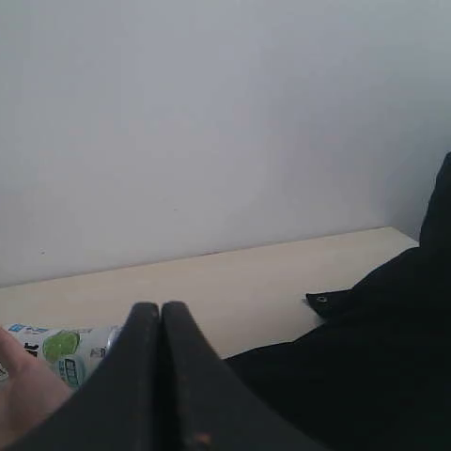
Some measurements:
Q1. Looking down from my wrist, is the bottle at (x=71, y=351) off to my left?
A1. Yes

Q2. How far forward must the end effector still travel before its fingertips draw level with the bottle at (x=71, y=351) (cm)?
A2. 23.8 cm

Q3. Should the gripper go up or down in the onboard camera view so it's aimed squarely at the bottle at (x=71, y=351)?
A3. Down

